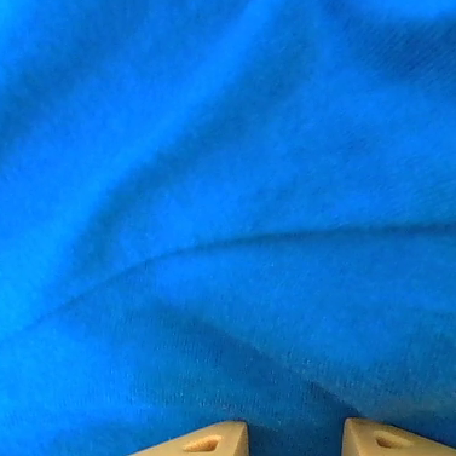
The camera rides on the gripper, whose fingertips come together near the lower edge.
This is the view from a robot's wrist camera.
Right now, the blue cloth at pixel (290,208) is 0.047 metres from the gripper tips.
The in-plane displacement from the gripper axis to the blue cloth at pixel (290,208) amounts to 0.001 metres to the left and 0.046 metres up.
